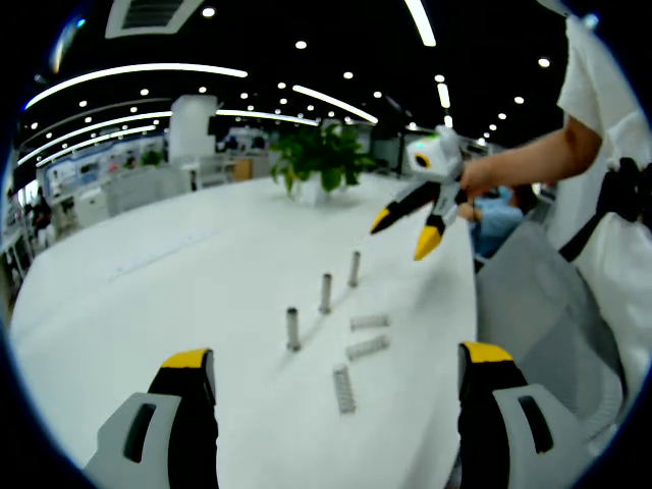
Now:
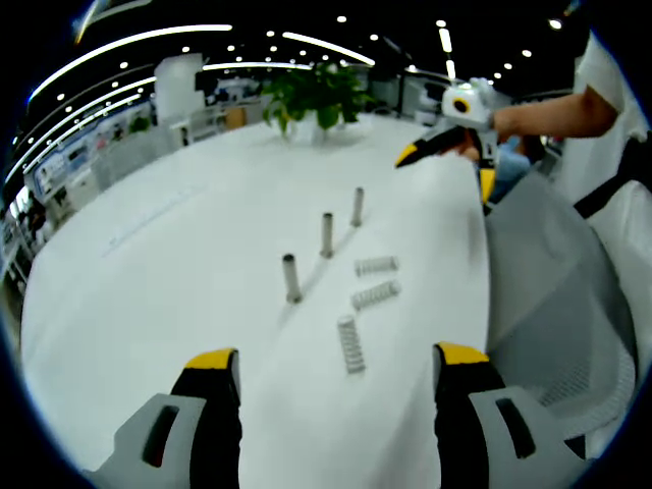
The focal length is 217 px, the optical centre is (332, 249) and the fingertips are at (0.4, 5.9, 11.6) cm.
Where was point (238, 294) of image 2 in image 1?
[242, 339]
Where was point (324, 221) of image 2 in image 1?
[324, 281]
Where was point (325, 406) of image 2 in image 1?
[318, 441]
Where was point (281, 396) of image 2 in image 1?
[277, 432]
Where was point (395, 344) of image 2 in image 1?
[385, 390]
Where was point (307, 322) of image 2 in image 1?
[304, 368]
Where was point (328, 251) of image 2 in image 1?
[326, 307]
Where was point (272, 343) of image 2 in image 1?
[271, 384]
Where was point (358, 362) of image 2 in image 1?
[350, 404]
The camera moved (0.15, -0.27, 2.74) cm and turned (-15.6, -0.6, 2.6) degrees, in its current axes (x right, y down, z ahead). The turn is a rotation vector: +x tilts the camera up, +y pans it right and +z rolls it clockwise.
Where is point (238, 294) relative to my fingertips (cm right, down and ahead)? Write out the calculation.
Same point in image 1: (242, 339)
Lens distortion: too large to triangulate
Depth by eye ≈ 21.5 cm
Right of the camera ≈ -10.1 cm
Down from the camera ≈ 4.9 cm
Offset = (right, down, depth) - fingertips = (-10.1, 4.9, 21.5) - (0.4, 5.9, 11.6) = (-10.5, -1.0, 9.9) cm
Would the fingertips close on that exact spot? no
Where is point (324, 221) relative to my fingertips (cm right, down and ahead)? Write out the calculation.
Same point in image 1: (324, 281)
Lens distortion: small
With the camera's turn undone = (324, 281) rotated by (15.6, 0.6, -2.6) degrees = (326, 222)
Disparity in x = 326 - 324 = 2 px, too small to triangulate
Depth by eye ≈ 23.3 cm
Right of the camera = (x - centre x) × depth / focal length = (324 - 332) × 23.3 / 217 = -0.9 cm
Down from the camera = (y - centre y) × depth / focal length = (221 - 249) × 23.3 / 217 = -3.0 cm
Offset = (right, down, depth) - fingertips = (-0.9, -3.0, 23.3) - (0.4, 5.9, 11.6) = (-1.3, -8.9, 11.7) cm
Would the fingertips close on that exact spot? no
